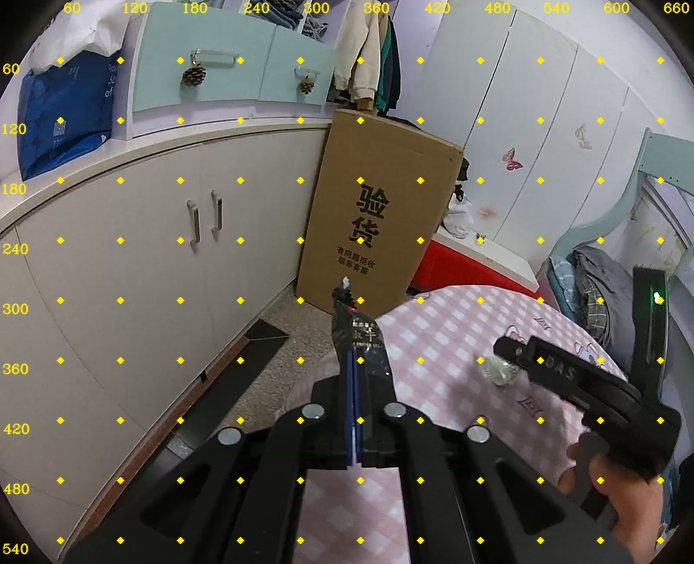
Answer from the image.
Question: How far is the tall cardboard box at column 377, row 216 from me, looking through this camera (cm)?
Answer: It's about 88.2 centimetres away.

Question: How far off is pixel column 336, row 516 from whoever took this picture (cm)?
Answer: Roughly 10.4 centimetres.

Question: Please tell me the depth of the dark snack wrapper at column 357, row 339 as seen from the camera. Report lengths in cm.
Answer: The camera is 12.7 centimetres from the dark snack wrapper at column 357, row 339.

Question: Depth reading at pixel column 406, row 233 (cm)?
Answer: Maybe 87.9 centimetres.

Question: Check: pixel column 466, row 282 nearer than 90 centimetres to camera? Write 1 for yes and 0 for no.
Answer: 0

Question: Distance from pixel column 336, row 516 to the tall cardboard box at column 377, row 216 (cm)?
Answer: Roughly 86.8 centimetres in a straight line.

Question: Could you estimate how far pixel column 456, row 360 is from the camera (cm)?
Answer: Around 21.2 centimetres.

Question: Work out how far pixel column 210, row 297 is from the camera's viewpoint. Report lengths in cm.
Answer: That's 65.2 centimetres.

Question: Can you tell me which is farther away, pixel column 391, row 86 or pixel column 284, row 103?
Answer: Pixel column 391, row 86, I'd say.

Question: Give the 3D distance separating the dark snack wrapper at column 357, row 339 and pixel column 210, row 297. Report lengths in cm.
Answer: Roughly 64.5 centimetres in a straight line.

